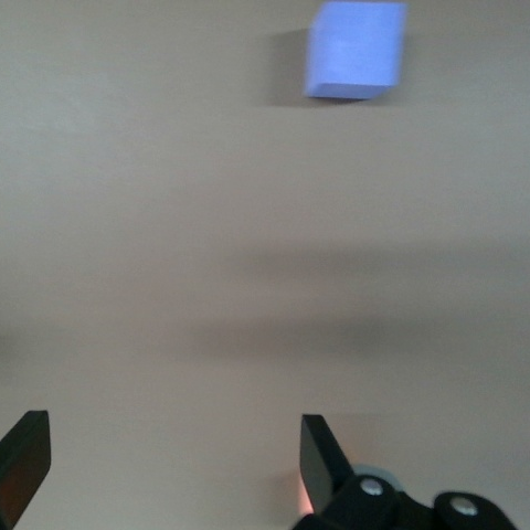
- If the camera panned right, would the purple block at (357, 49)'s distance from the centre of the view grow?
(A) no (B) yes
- A
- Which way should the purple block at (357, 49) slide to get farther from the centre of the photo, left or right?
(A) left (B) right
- B
